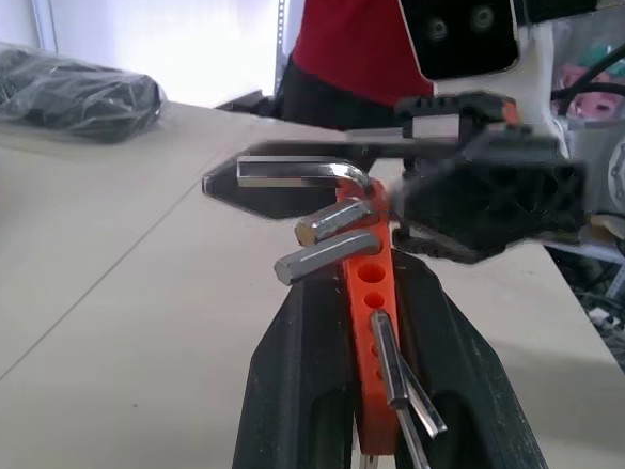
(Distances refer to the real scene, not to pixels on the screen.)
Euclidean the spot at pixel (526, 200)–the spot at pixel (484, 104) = 57 millimetres.
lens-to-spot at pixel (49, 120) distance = 462 millimetres.
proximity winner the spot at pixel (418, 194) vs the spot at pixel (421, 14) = The spot at pixel (418, 194).
